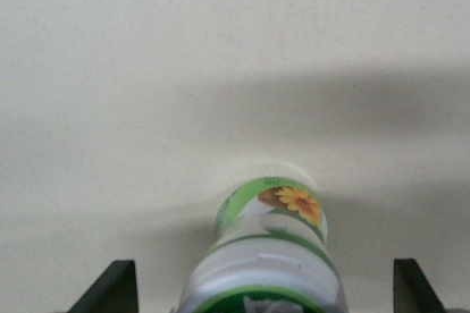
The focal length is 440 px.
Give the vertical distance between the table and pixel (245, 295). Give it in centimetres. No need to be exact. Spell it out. Eight centimetres.
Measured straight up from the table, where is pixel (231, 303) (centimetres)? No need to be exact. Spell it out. Eight centimetres.
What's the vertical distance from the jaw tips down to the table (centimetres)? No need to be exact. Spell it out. Five centimetres.
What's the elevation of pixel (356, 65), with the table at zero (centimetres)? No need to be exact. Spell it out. Zero centimetres.
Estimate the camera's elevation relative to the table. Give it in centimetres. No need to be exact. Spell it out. Nineteen centimetres.
